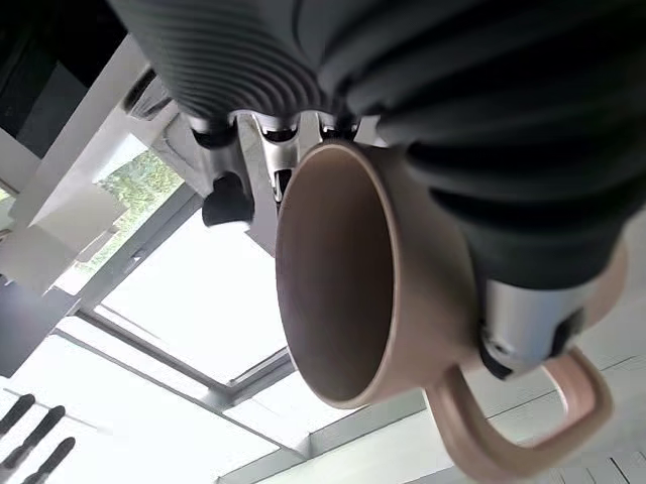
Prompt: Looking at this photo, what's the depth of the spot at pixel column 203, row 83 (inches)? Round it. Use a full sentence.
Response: The estimated depth of the spot at pixel column 203, row 83 from the camera is 3 in.

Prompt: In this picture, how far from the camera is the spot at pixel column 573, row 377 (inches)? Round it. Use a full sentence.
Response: The spot at pixel column 573, row 377 is at a depth of 4 in.

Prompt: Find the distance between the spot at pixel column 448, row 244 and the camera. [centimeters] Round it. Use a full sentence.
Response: In this image, the depth of the spot at pixel column 448, row 244 is roughly 9 cm.

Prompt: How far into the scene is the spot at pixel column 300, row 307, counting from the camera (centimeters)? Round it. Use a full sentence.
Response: The distance between the lens and the spot at pixel column 300, row 307 is 14 cm.

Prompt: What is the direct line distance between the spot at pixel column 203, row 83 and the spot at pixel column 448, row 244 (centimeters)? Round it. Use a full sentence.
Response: The real-world distance between the spot at pixel column 203, row 83 and the spot at pixel column 448, row 244 is approximately 8 cm.

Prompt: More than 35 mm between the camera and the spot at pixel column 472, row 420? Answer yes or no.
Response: yes

